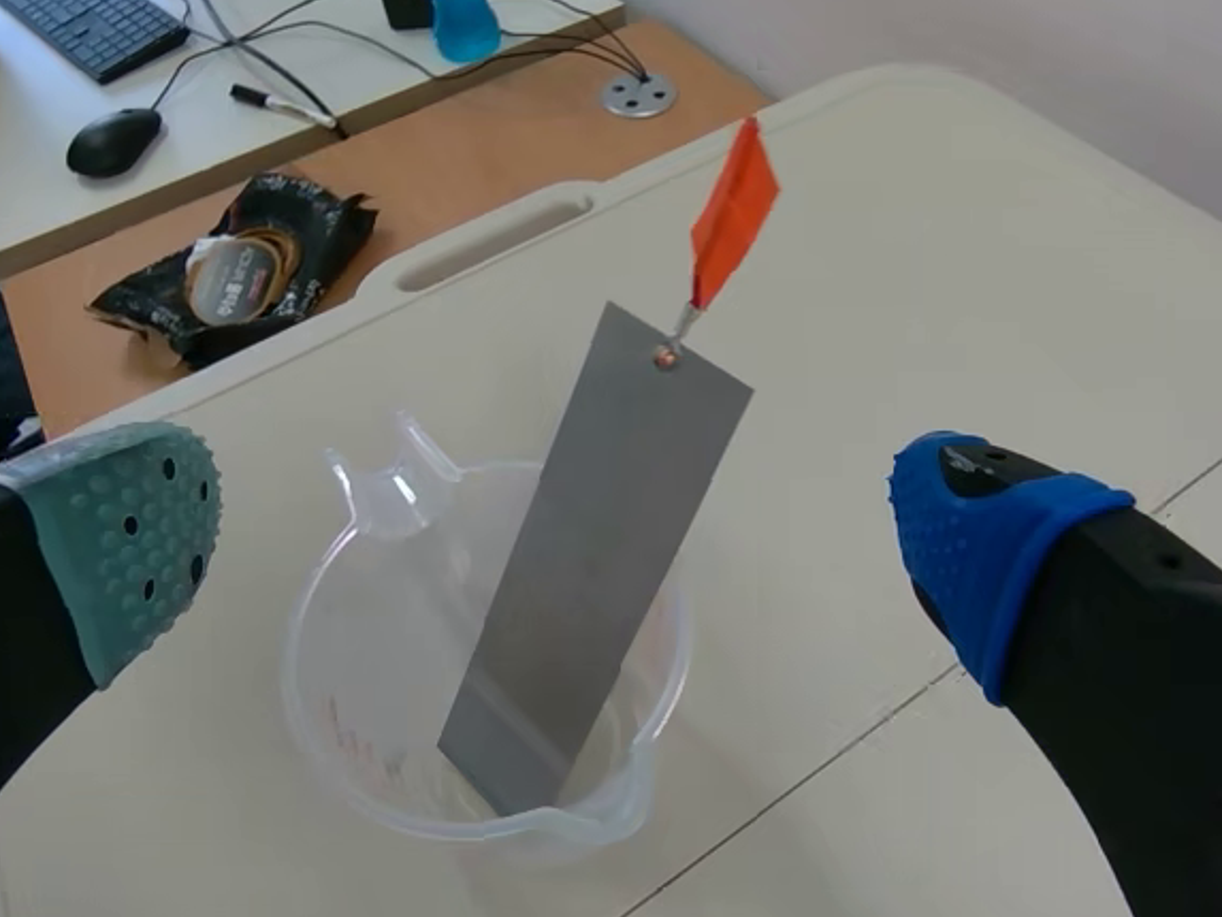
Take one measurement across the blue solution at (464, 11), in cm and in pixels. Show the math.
True size ~ 6.0 cm
Edges: (433, 22), (488, 4)
Size in the image = sqrt((488 - 433)**2 + (22 - 4)**2) = 58 px
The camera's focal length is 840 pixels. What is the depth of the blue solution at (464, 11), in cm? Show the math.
Distance = focal length * true size / size in the image = 840 * 6.0 / 58 = 86.9 cm
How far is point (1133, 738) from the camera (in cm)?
7.6
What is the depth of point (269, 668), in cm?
27.9
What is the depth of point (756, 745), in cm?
25.7
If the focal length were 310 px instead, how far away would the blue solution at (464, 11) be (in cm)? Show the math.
Distance = focal length * true size / size in the image = 310 * 6.0 / 58 = 32.1 cm
